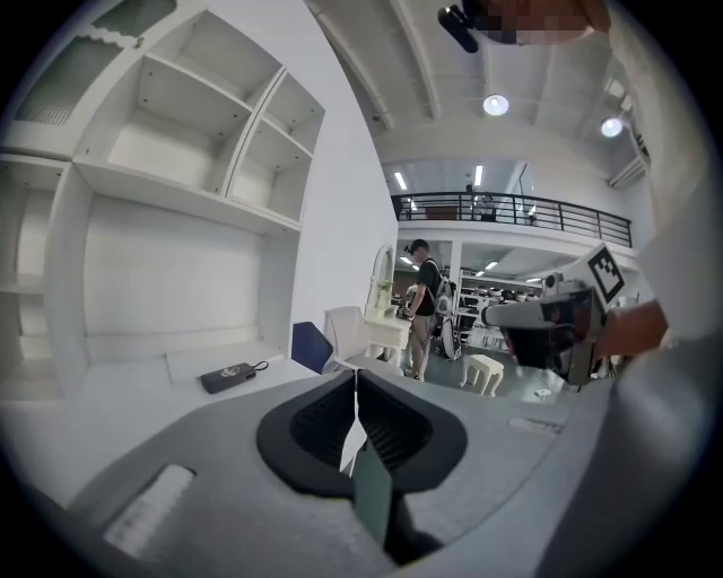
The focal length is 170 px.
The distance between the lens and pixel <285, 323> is 63 centimeters.
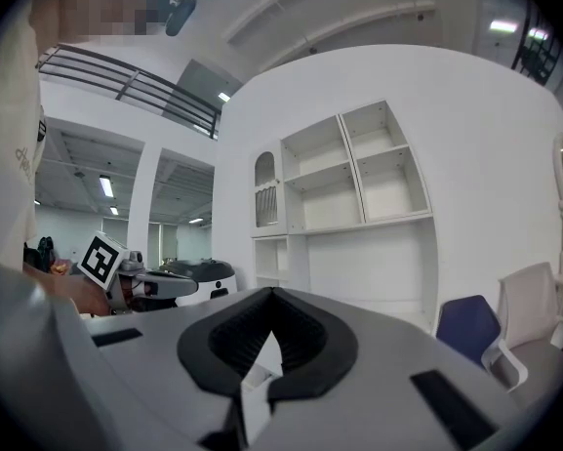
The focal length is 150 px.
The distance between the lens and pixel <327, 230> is 74 centimeters.
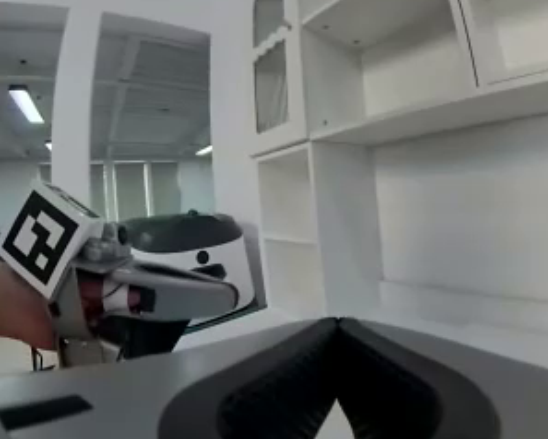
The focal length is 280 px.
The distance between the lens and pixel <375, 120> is 50 centimeters.
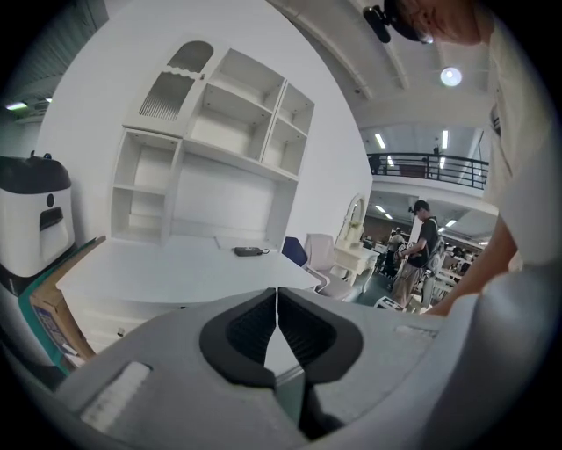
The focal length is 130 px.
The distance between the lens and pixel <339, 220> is 172 centimeters.
